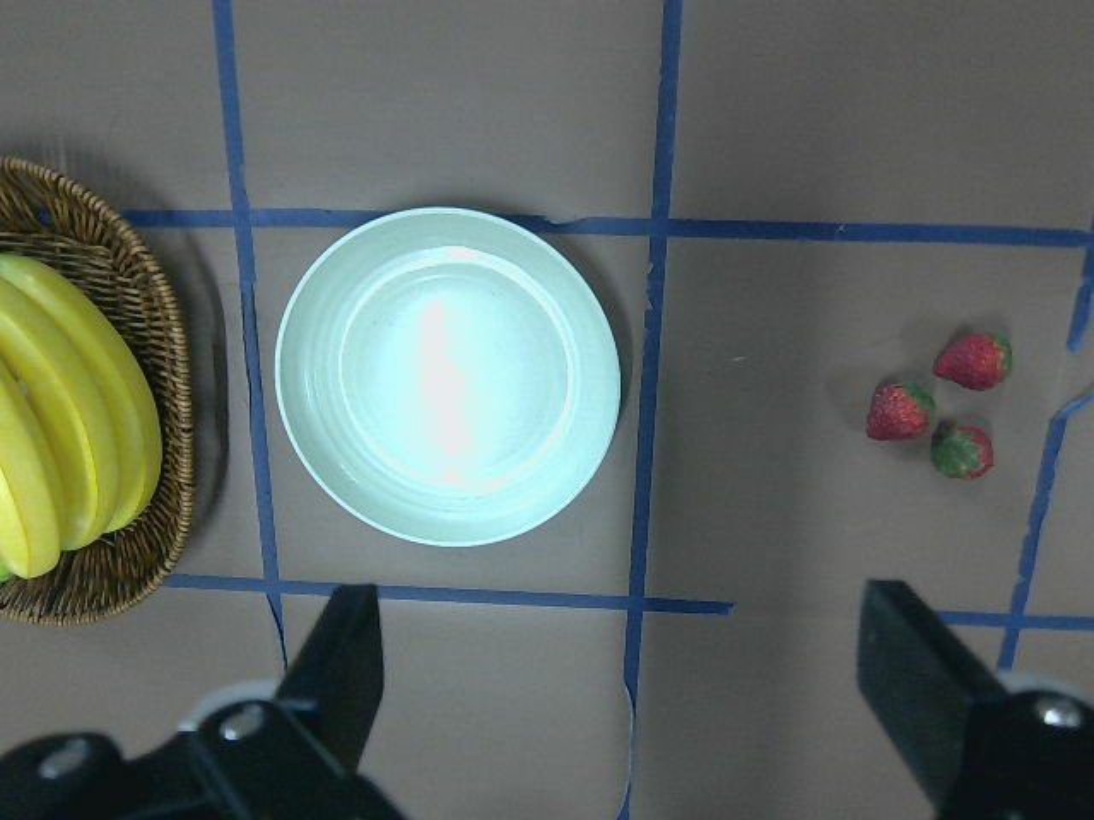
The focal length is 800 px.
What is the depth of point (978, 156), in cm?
42.5
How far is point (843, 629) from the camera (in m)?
0.510
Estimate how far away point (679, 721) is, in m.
0.536
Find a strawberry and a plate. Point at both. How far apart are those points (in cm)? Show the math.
Strawberry: pixel (975, 363), depth ≈ 43.1 cm
Plate: pixel (447, 368), depth ≈ 46.9 cm
Gap in the image plane ≈ 29.0 cm
Depth gap = 46.9 - 43.1 = 3.8 cm
Straight-line distance = √(gap in the image plane² + depth gap²) = √(29.0² + 3.8²) = 29.2 cm
